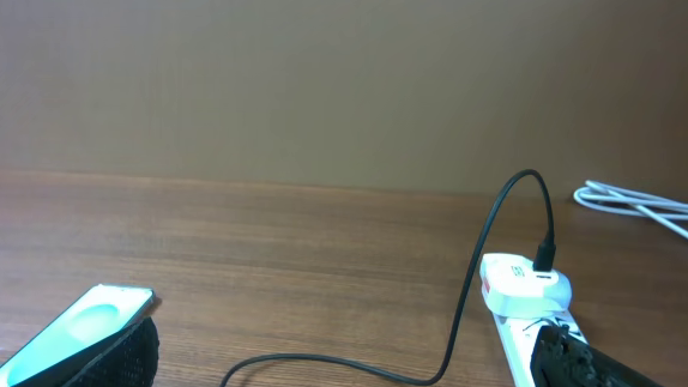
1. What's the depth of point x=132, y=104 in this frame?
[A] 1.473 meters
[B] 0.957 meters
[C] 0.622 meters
[C] 0.622 meters
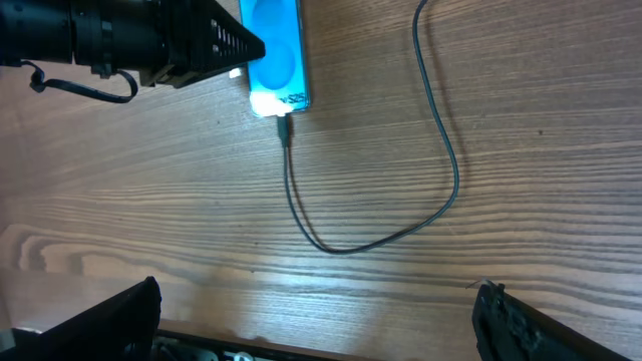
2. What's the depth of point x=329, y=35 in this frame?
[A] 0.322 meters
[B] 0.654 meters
[A] 0.322 meters
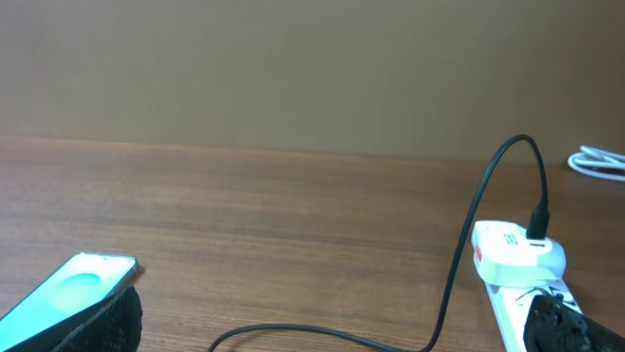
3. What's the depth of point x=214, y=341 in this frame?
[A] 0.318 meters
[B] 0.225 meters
[A] 0.318 meters
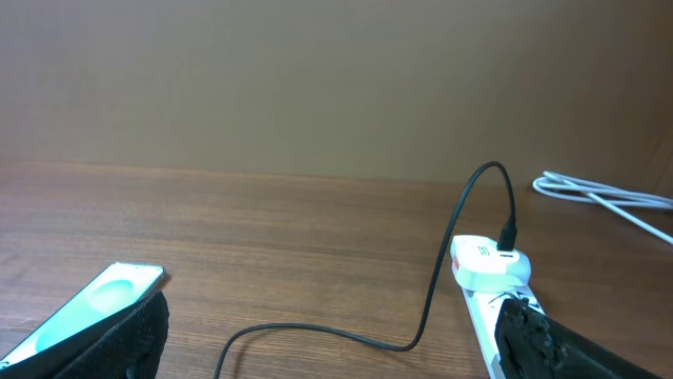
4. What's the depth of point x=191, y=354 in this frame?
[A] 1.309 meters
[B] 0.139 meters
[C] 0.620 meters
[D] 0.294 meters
[D] 0.294 meters
